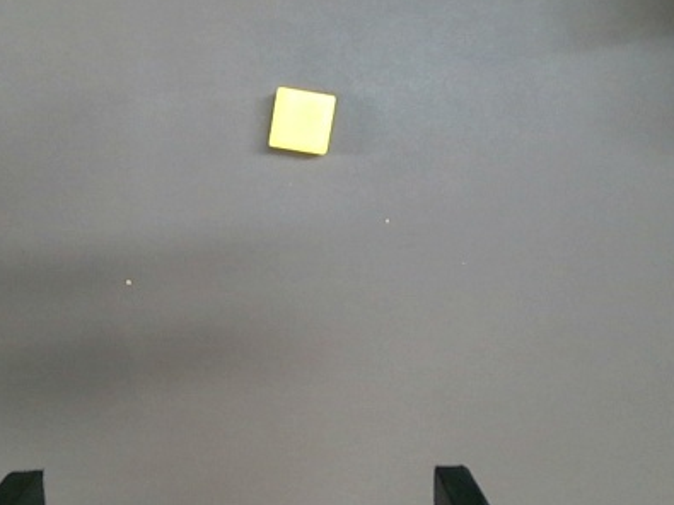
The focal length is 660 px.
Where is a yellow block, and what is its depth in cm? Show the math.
Location: (301, 113)
Endpoints: (297, 151), (307, 91)
Size in the image = √((307 - 297)² + (151 - 91)²) = 61 px
Real size ≈ 5.0 cm
Distance = focal length × real size / size in the image = 660 × 5.0 / 61 = 54.1 cm
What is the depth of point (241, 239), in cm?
60.9
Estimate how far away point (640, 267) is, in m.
0.609
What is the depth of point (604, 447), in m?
0.635
